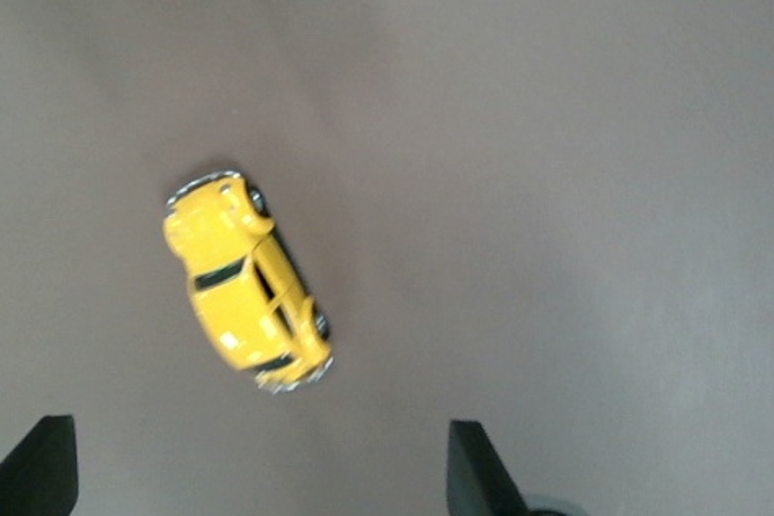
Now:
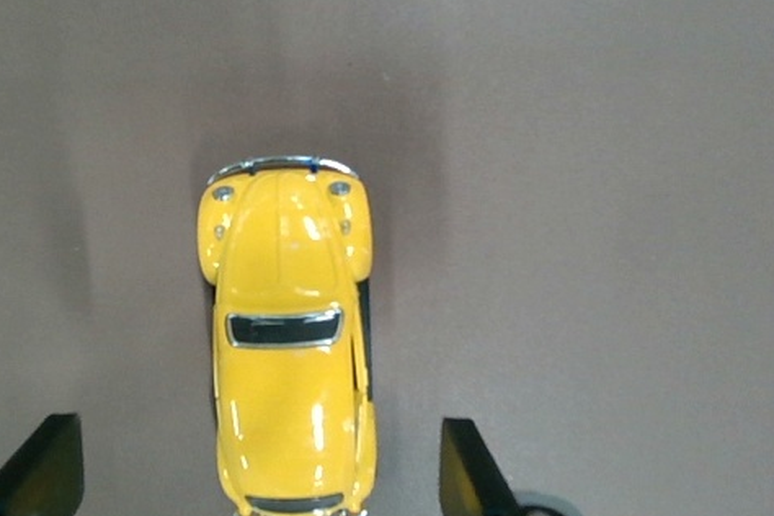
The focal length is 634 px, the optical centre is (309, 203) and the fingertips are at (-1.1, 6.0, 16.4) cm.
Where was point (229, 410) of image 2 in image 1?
[206, 323]
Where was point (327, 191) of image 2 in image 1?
[219, 193]
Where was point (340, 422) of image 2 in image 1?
[263, 316]
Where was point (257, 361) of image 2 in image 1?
[209, 295]
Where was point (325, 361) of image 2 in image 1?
[241, 285]
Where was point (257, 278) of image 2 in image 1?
[196, 255]
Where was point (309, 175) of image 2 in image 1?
[209, 187]
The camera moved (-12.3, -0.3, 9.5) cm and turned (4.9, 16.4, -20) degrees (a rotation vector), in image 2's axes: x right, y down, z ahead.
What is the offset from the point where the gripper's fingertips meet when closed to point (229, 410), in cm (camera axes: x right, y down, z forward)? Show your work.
Same point in image 1: (206, 323)
Lens distortion: small
Corrected for the turn = (206, 323) rotated by (-4.9, -16.4, 20) degrees = (-47, 313)
Disparity in x = -47 - 229 = -276 px
Pixels from centre = -47 - 309 = -356 px
Depth = (focal length × move right - pixels from centre × move ahead) / disparity = (634 × (-12.3) - (-356) × 9.5) / (-276) = (-7798.2 - (-3382)) / (-276) = -4416.2 / (-276) = 16.0 cm
Right of the camera = (x - centre x) × depth / focal length = (229 - 309) × 16.0 / 634 = -2.0 cm
Down from the camera = (y - centre y) × depth / focal length = (410 - 203) × 16.0 / 634 = 5.2 cm
From the fingertips = (right, down, depth) - fingertips = (-2.0, 5.2, 16.0) - (-1.1, 6.0, 16.4) = (-0.9, -0.8, -0.4) cm
Between the fingers? yes
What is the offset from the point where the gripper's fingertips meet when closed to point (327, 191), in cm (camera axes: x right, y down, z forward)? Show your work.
Same point in image 1: (219, 193)
Lens distortion: small
Corrected for the turn = (219, 193) rotated by (-4.9, -16.4, 20) degrees = (24, 182)
Disparity in x = 24 - 327 = -303 px
Pixels from centre = 24 - 309 = -285 px
Depth = (focal length × move right - pixels from centre × move ahead) / disparity = (634 × (-12.3) - (-285) × 9.5) / (-303) = (-7798.2 - (-2707.5)) / (-303) = -5090.7 / (-303) = 16.8 cm
Right of the camera = (x - centre x) × depth / focal length = (327 - 309) × 16.8 / 634 = 0.5 cm
Down from the camera = (y - centre y) × depth / focal length = (191 - 203) × 16.8 / 634 = -0.3 cm
From the fingertips = (right, down, depth) - fingertips = (0.5, -0.3, 16.8) - (-1.1, 6.0, 16.4) = (1.6, -6.3, 0.4) cm
Between the fingers? no
